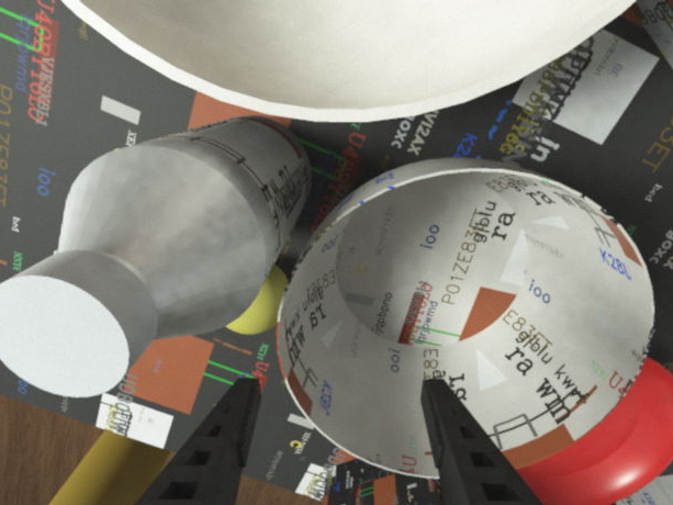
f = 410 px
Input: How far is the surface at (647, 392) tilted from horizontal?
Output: Around 36°.
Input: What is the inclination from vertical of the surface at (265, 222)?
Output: Around 0°.
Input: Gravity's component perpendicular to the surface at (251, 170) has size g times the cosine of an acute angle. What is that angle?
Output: Around 90°.
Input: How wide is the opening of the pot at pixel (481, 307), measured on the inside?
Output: Around 14.9cm.
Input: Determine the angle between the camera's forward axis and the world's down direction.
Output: Around 23°.
